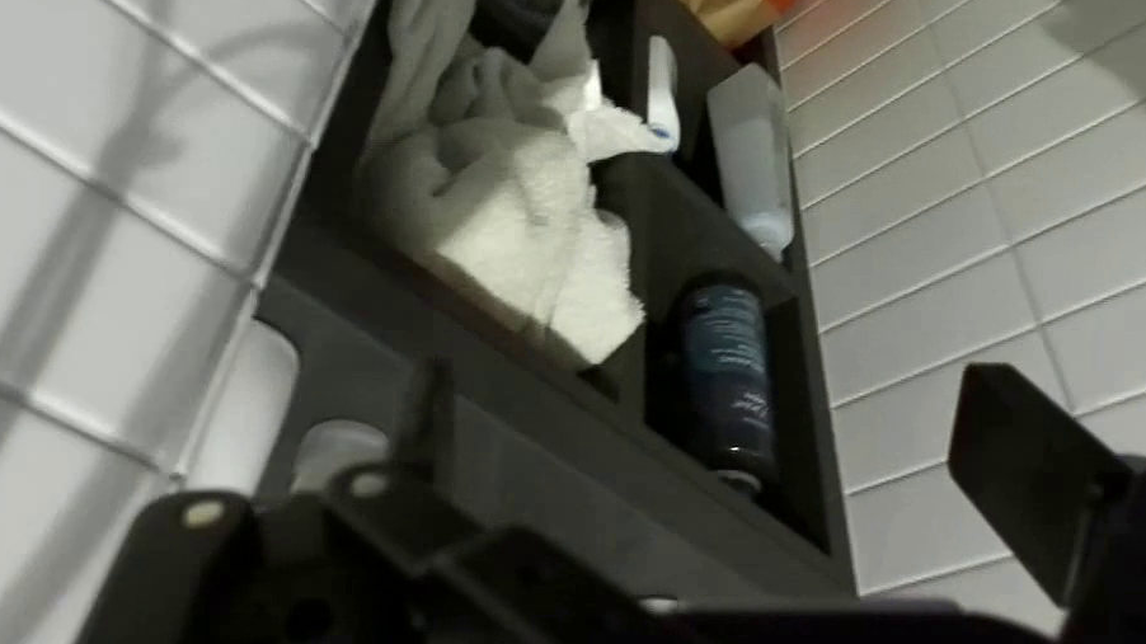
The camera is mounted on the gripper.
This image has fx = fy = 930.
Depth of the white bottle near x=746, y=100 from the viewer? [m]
~0.902 meters.
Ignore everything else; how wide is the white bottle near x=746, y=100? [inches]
~2.6 inches.
